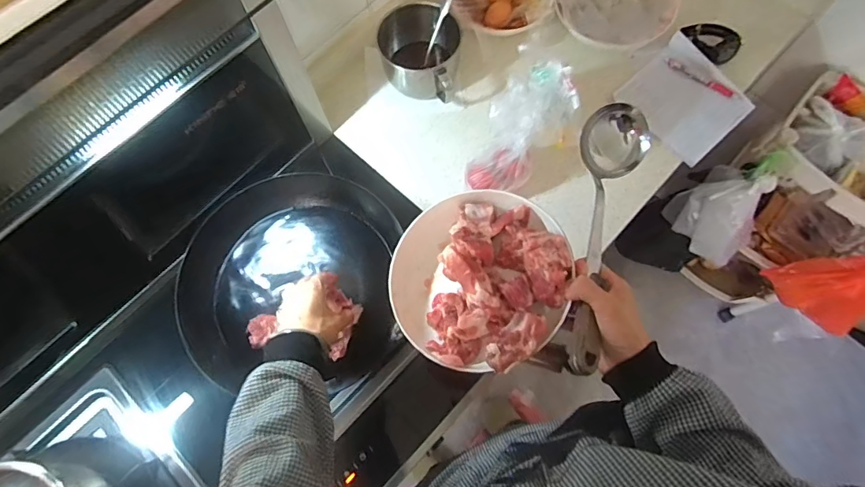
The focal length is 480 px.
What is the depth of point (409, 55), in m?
0.79
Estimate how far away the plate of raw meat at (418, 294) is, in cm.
52.4
